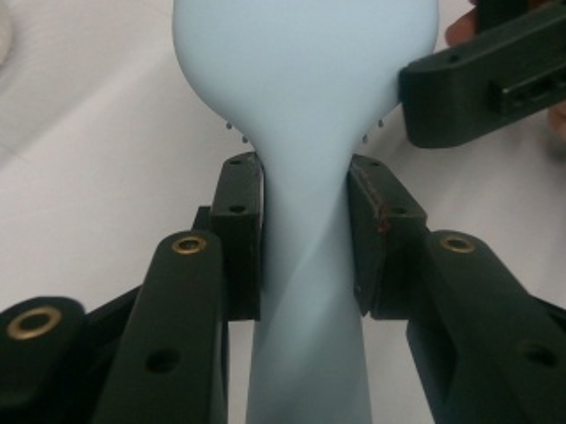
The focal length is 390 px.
**Question:** Need depth of the hairbrush at pixel (305,113) from the camera.
**Answer:** 9.1 cm

**Question:** depth check: pixel (443,352) vs pixel (94,101), which is farther
**Answer:** pixel (94,101)

**Question:** how far is it pixel (255,200) to pixel (329,341)
**Answer:** 3.6 cm

**Question:** Of pixel (384,221) and pixel (243,393), which one is farther from the camera?
**Answer:** pixel (243,393)

**Question:** In this picture, how far from the camera is pixel (255,200)?
**Answer:** 8.5 cm

